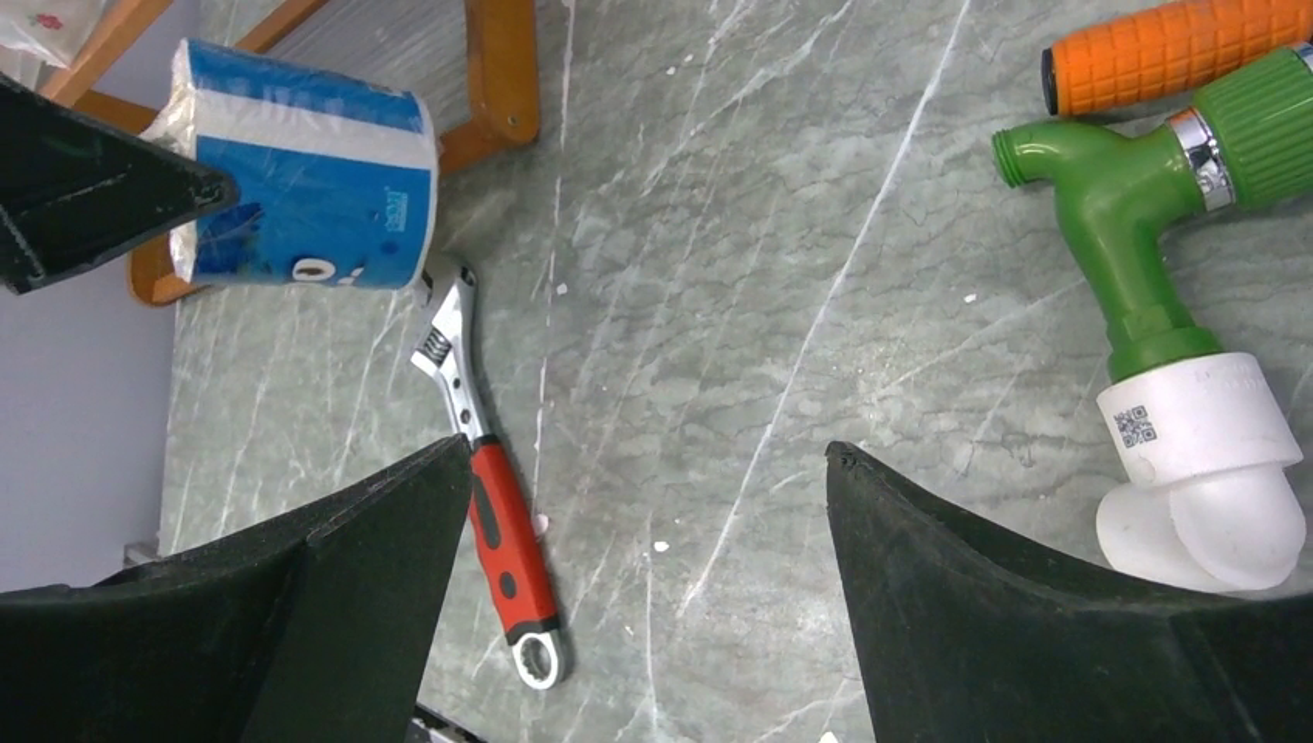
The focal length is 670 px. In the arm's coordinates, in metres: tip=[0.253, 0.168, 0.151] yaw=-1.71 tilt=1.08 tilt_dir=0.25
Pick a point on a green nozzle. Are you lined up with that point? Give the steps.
Green nozzle: at (1228, 154)
Going straight down, the gripper lands at: (865, 442)
Error right in the picture ≈ 0.113 m
Error up in the picture ≈ 0.078 m
Picture right, in the arm's axes = (cos(yaw), sin(yaw)) = (cos(-1.71), sin(-1.71)) = (-0.139, -0.990)
Picture up, in the arm's axes = (-sin(yaw), cos(yaw)) = (0.990, -0.139)
Move = error right · picture right + error up · picture up = 0.113 · (-0.139, -0.990) + 0.078 · (0.990, -0.139) = (0.062, -0.123) m
Goal = tip + move = (0.253, 0.168) + (0.062, -0.123) = (0.315, 0.045) m
Length of the move = √(0.062² + (-0.123)²) = 0.138 m
Lined up (within 0.02 m)? 0.138 ≥ 0.02, so no
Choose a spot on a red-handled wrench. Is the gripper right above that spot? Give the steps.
Red-handled wrench: at (499, 511)
Going straight down, the gripper lands at: (865, 442)
Error right in the picture ≈ -0.192 m
Error up in the picture ≈ -0.039 m
Picture right, in the arm's axes = (cos(yaw), sin(yaw)) = (cos(-1.71), sin(-1.71)) = (-0.139, -0.990)
Picture up, in the arm's axes = (-sin(yaw), cos(yaw)) = (0.990, -0.139)
Move = error right · picture right + error up · picture up = -0.192 · (-0.139, -0.990) + (-0.039) · (0.990, -0.139) = (-0.012, 0.196) m
Goal = tip + move = (0.253, 0.168) + (-0.012, 0.196) = (0.241, 0.364) m
Length of the move = √((-0.012)² + 0.196²) = 0.196 m
Lined up (within 0.02 m)? 0.196 ≥ 0.02, so no
